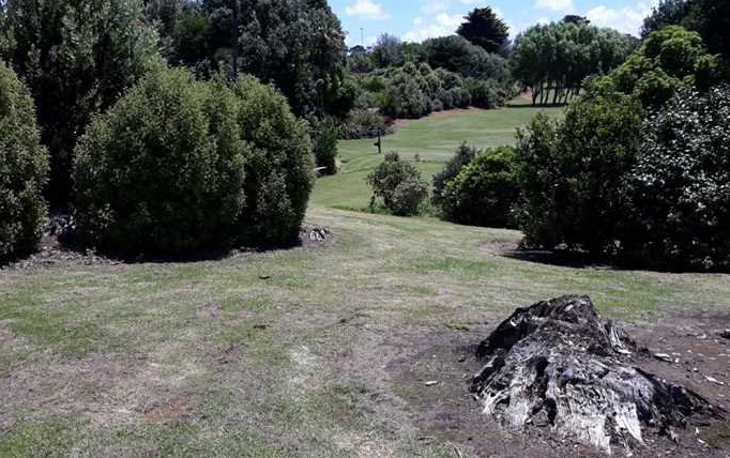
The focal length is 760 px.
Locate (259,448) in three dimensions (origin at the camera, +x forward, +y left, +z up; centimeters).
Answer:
(512, 71, -148)

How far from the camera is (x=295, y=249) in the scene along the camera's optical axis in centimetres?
1351

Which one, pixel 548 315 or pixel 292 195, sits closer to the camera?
pixel 548 315

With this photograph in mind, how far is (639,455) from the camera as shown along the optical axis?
4.99 metres

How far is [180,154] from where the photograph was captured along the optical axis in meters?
12.2

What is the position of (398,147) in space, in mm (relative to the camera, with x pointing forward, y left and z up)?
(59324, -2604, 6333)

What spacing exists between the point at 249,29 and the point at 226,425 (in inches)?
1994

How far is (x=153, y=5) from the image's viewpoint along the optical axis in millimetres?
57746

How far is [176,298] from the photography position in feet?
31.1

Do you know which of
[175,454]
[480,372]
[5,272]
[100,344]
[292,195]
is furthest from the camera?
[292,195]

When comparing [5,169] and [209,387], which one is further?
[5,169]

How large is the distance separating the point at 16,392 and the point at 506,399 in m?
3.88

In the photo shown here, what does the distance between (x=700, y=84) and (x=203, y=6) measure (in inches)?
1698

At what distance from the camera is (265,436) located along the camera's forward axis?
533cm

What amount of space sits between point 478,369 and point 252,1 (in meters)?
51.7

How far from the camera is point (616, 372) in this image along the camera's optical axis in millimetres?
5560

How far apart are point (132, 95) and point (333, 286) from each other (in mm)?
4856

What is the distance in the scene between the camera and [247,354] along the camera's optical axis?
23.5 ft

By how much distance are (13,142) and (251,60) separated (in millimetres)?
43341

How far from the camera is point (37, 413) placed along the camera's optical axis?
18.5 feet

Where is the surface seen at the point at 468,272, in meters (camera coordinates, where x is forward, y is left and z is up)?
(12.19, -1.64, -0.69)

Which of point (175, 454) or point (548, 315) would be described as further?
point (548, 315)

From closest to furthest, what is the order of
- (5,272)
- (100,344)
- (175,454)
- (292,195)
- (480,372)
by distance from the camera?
(175,454) < (480,372) < (100,344) < (5,272) < (292,195)
